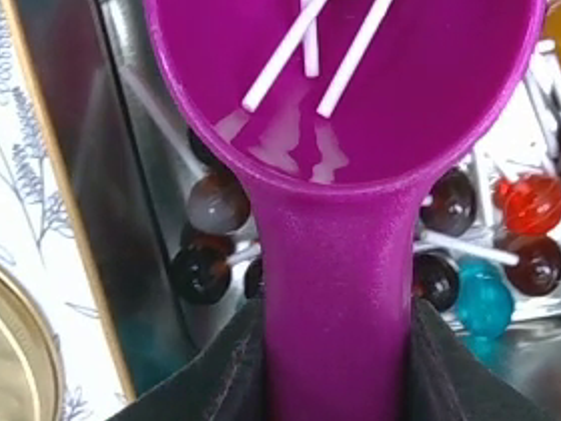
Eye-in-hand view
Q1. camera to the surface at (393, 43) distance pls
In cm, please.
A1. About 13.0 centimetres.

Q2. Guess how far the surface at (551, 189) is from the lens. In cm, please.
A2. About 16.9 centimetres.

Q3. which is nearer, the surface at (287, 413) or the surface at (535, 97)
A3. The surface at (287, 413).

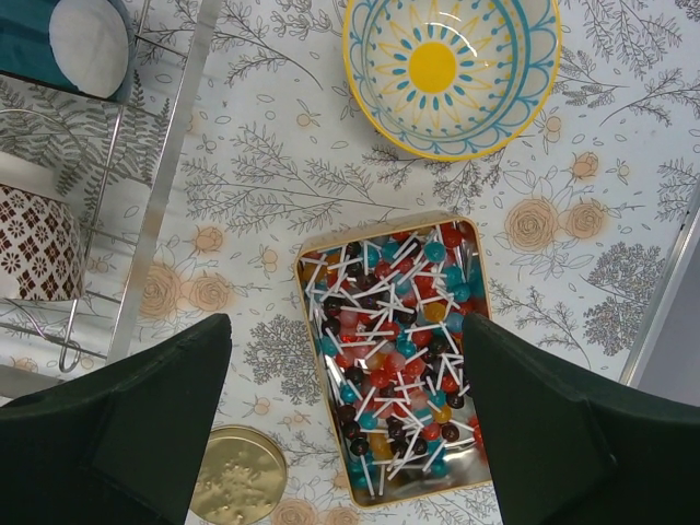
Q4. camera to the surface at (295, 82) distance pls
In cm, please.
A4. About 28.5 centimetres.

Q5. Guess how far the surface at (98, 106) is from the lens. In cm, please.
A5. About 28.2 centimetres.

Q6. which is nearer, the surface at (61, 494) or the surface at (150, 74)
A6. The surface at (61, 494).

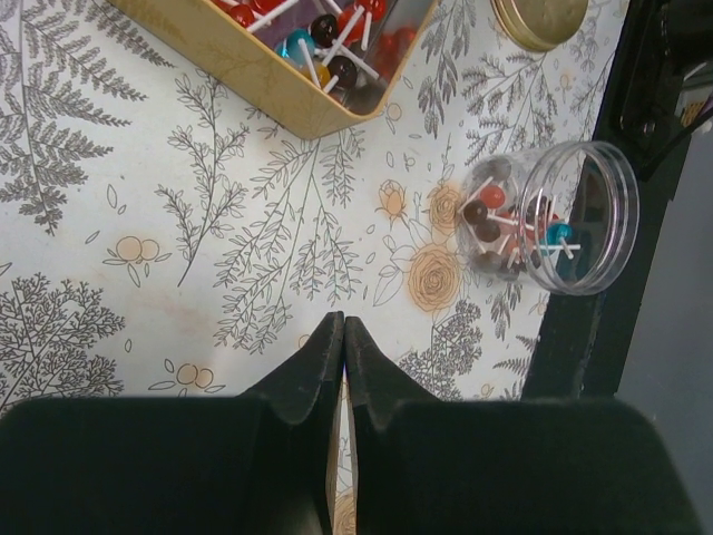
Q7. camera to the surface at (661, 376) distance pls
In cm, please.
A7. About 41.1 centimetres.

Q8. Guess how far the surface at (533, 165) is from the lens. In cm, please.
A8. About 23.1 centimetres.

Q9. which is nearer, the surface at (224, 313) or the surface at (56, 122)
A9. The surface at (56, 122).

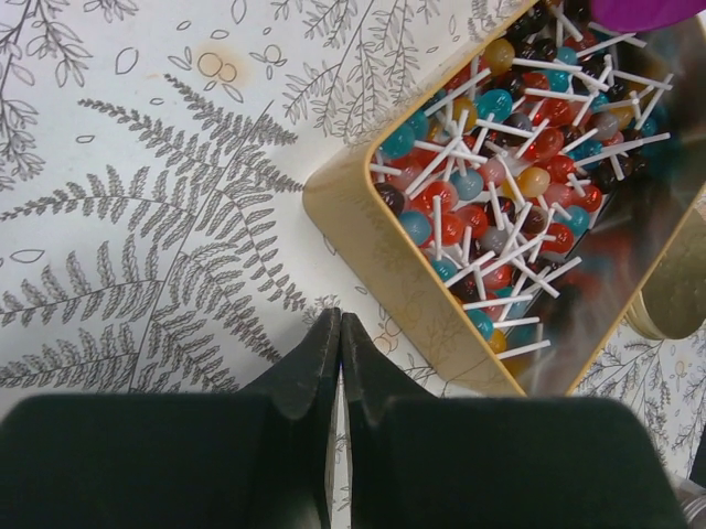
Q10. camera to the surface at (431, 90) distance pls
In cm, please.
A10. About 13.1 centimetres.

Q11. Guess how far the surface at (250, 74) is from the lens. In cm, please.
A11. About 15.8 centimetres.

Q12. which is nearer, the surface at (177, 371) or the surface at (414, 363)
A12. The surface at (177, 371).

